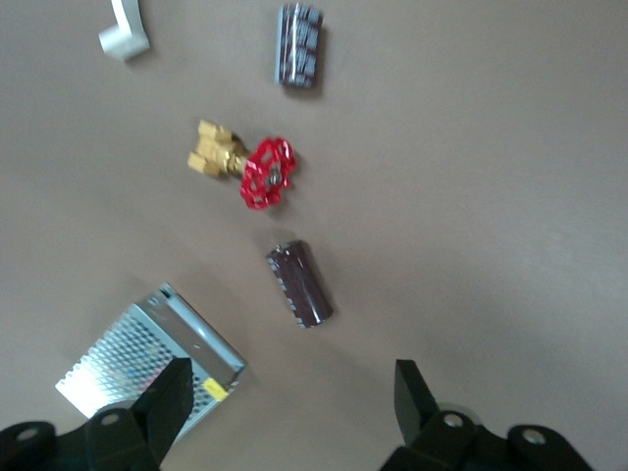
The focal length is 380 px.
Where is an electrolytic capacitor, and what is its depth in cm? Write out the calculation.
Location: (300, 284)
Endpoints: (282, 244), (322, 323)
Apparent size = sqrt((322 - 282)^2 + (323 - 244)^2) = 89 px
True size ≈ 6.6 cm
Depth = focal length * true size / apparent size = 380 * 6.6 / 89 = 28.2 cm
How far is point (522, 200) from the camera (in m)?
0.269
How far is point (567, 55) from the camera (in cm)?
24.8
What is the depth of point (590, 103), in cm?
25.2
